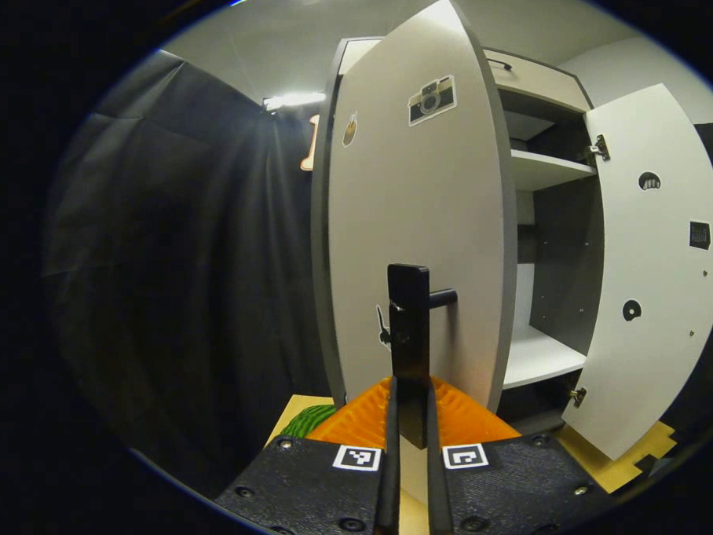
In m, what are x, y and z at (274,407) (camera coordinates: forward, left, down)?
(0.832, 0.364, 0.622)

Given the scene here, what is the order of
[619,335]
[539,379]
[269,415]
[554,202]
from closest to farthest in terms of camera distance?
[619,335] < [539,379] < [554,202] < [269,415]

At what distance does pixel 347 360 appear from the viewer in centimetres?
31.2

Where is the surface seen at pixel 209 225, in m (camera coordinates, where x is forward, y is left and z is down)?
(0.684, 0.470, -0.142)

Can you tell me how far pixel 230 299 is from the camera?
80.2cm

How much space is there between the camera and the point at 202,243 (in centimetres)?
65.4

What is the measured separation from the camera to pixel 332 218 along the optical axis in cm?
30.2

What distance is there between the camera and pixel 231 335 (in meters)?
0.779

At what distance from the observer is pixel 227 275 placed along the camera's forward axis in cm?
78.7

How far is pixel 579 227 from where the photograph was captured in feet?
1.199

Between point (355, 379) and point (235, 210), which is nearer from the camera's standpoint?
point (355, 379)

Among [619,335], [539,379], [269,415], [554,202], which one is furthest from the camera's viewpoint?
[269,415]

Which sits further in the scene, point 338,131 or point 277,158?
point 277,158

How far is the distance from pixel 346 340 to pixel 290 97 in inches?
51.86

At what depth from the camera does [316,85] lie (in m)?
0.957

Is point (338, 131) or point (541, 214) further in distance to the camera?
point (541, 214)

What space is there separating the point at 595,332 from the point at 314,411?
72.2 cm

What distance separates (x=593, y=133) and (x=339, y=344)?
0.640 metres

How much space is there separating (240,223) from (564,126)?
1054 millimetres

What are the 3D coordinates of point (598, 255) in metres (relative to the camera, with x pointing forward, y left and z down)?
(0.312, -0.454, -0.027)

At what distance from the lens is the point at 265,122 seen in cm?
93.0

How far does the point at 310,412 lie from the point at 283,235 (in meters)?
0.715

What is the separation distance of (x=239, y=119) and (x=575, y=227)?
3.767 feet
